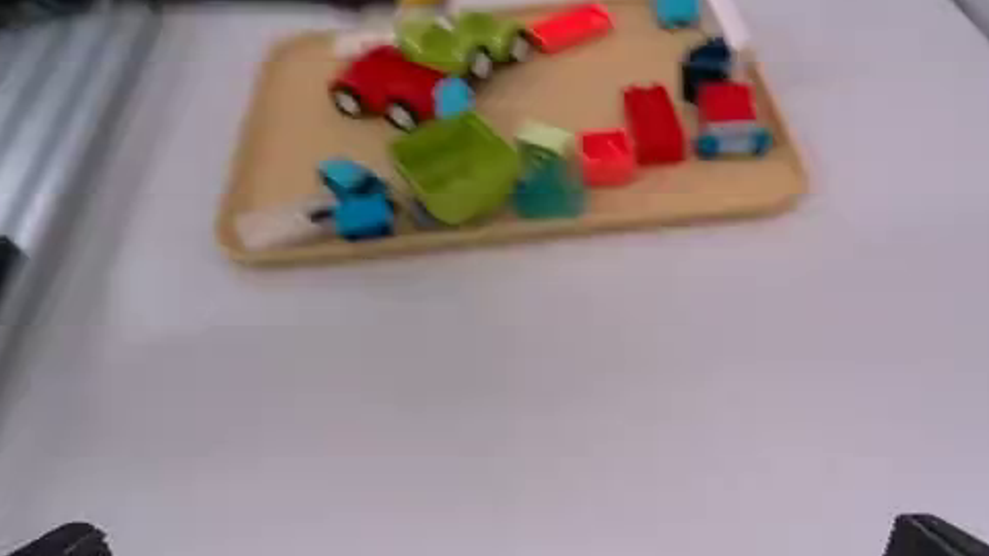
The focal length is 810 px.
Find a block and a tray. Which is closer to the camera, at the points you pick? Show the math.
Block: pixel (654, 126), depth ~ 53.3 cm
Tray: pixel (293, 126), depth ~ 60.7 cm
Comparison: 53.3 < 60.7
Answer: block
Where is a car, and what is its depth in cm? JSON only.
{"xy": [380, 83], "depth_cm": 58.8}
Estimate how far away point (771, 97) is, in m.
0.56
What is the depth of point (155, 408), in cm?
44.6
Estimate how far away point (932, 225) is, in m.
0.48
